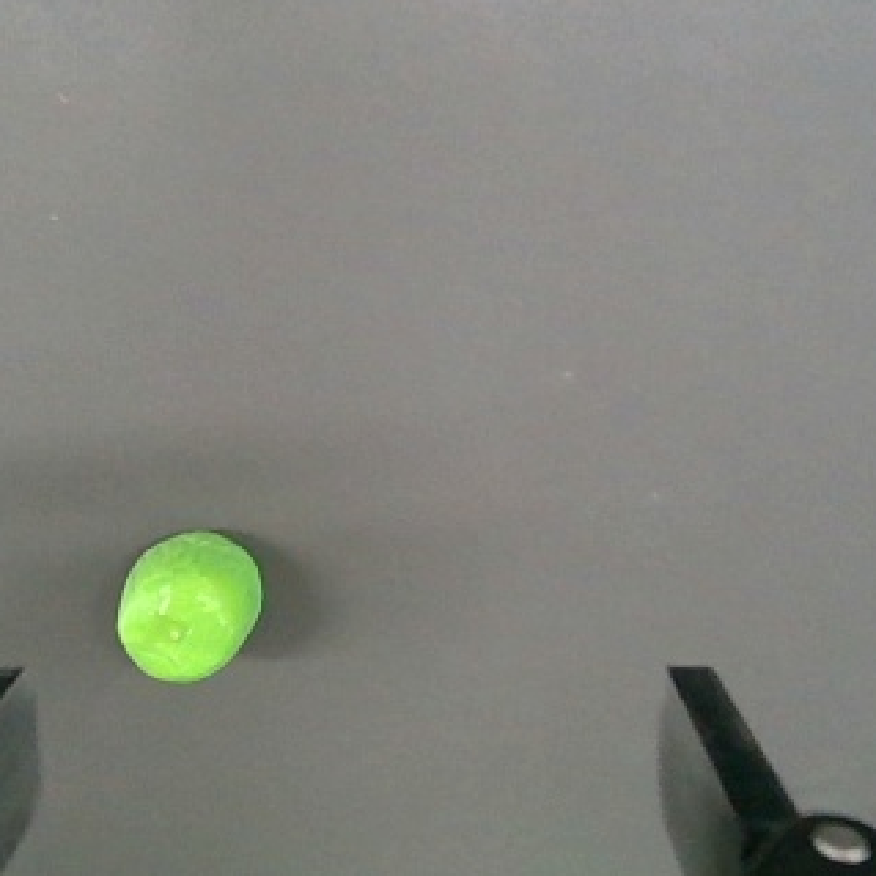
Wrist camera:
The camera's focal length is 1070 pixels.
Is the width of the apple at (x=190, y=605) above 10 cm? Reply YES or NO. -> NO
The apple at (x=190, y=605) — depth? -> roughly 54.2 cm
